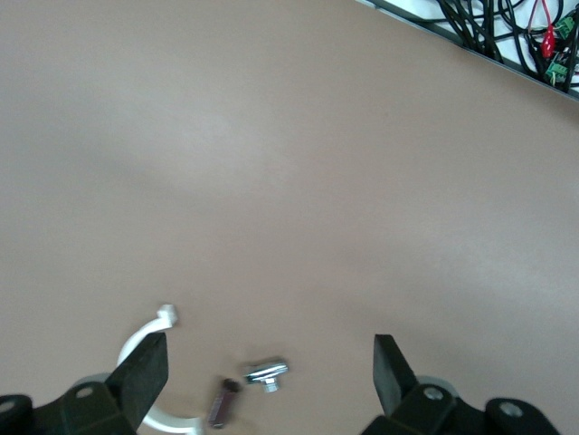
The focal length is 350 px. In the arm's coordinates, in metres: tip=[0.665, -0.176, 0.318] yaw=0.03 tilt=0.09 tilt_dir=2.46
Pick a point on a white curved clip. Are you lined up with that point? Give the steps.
White curved clip: pixel (157, 419)
Going straight down, the gripper lands at: (300, 258)
Gap right in the picture ≈ -0.212 m
Gap up in the picture ≈ -0.231 m
Picture right, in the arm's axes = (cos(yaw), sin(yaw)) = (cos(0.03), sin(0.03)) = (1.000, 0.030)
Picture up, in the arm's axes = (-sin(yaw), cos(yaw)) = (-0.030, 1.000)
Move = gap right × picture right + gap up × picture up = -0.212 × (1.000, 0.030) + (-0.231) × (-0.030, 1.000) = (-0.205, -0.237) m
New position = tip + move = (0.665, -0.176) + (-0.205, -0.237) = (0.460, -0.413) m
Length of the move = √((-0.205)² + (-0.237)²) = 0.313 m
Lined up (within 0.02 m)? 0.313 ≥ 0.02, so no
